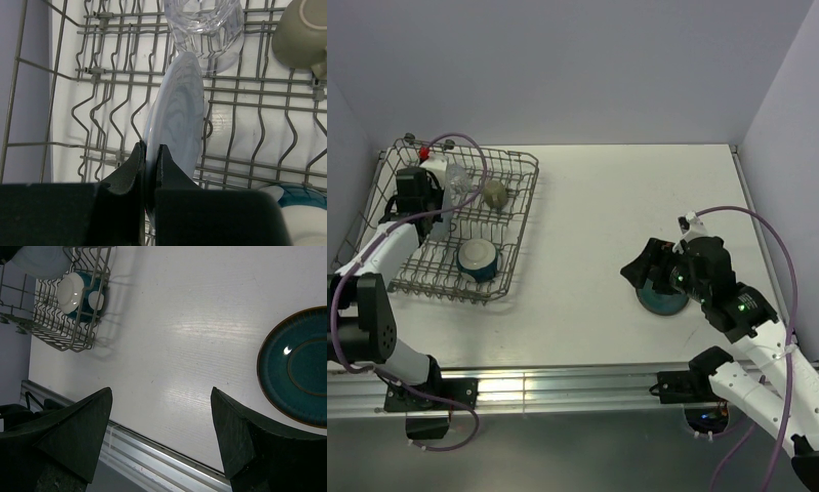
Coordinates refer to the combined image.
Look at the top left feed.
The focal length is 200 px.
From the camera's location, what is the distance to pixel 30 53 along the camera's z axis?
1.103 feet

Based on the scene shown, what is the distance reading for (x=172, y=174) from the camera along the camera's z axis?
9.0 centimetres

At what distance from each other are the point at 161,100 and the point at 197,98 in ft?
0.264

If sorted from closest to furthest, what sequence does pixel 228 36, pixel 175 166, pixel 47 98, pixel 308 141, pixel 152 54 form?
pixel 175 166, pixel 228 36, pixel 308 141, pixel 152 54, pixel 47 98

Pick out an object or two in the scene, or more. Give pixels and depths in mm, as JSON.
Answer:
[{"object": "mug", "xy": [301, 33], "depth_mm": 178}, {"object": "tumbler", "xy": [204, 30], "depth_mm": 174}, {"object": "pale blue plate", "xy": [175, 112], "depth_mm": 172}]

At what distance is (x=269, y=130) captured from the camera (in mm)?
235

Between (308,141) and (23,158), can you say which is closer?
(308,141)

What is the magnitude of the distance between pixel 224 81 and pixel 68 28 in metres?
0.266

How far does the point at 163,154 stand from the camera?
11.9 centimetres

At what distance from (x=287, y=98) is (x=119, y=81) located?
0.219 meters

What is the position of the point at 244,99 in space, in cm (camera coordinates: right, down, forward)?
(10.0, -3.0, 24.5)

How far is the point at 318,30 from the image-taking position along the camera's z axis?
0.560 ft

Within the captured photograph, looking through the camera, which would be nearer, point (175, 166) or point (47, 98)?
point (175, 166)

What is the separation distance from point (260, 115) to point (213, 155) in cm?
7.5

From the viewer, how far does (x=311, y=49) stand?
7.18 inches

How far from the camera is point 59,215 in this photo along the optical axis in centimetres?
3.1

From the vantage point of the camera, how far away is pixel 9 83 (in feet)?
0.987

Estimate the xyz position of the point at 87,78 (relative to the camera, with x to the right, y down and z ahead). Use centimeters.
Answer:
(-11.9, -7.1, 31.2)
